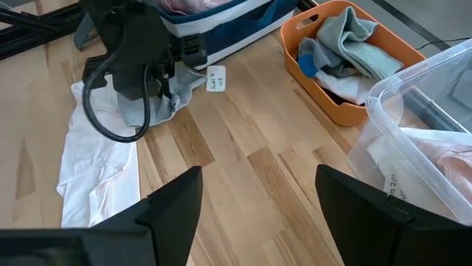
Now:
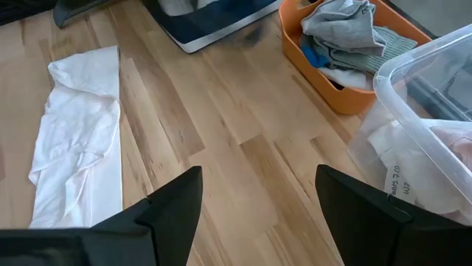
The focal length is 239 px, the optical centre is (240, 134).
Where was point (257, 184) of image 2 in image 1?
[264, 193]
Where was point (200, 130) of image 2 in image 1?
[210, 143]
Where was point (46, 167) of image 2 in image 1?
[71, 180]
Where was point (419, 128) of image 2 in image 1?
[405, 144]
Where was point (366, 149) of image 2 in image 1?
[365, 159]
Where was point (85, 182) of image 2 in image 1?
[107, 193]
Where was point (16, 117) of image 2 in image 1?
[43, 135]
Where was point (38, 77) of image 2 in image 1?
[62, 97]
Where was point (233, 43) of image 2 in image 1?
[238, 61]
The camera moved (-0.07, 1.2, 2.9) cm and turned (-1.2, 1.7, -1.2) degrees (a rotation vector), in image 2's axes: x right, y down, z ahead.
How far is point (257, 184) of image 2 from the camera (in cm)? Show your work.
Same point in image 1: (264, 193)
Lens distortion: small
Corrected for the turn = (264, 193) rotated by (1.2, -1.7, 1.2) degrees = (256, 188)
Disparity in y = 188 - 184 = 4 px, too small to triangulate
Estimated depth ≈ 32.3 cm
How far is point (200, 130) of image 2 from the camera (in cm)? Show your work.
Same point in image 1: (210, 143)
Lens distortion: small
Corrected for the turn = (210, 143) rotated by (1.2, -1.7, 1.2) degrees = (203, 137)
Disparity in y = 137 - 130 = 7 px, too small to triangulate
Estimated depth ≈ 36.3 cm
